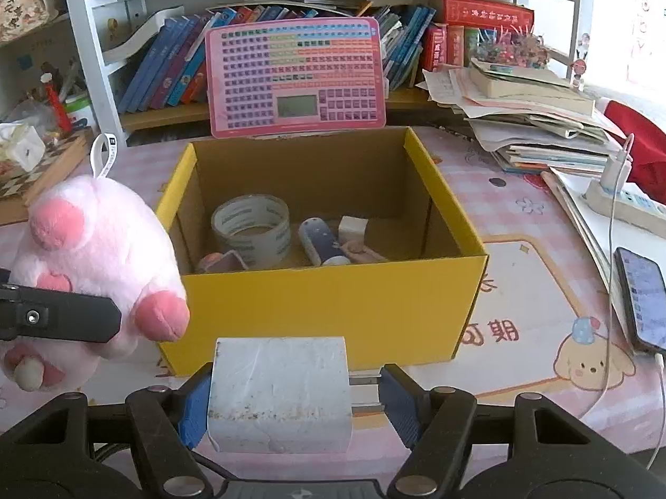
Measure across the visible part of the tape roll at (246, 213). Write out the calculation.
True span: about 7.5 cm
Opposite edges: (215, 235), (290, 229)
Span in the image = sqrt((290 - 215)^2 + (235 - 229)^2) = 75 px
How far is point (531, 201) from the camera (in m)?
0.484
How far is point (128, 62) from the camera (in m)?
0.678
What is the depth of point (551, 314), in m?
0.340
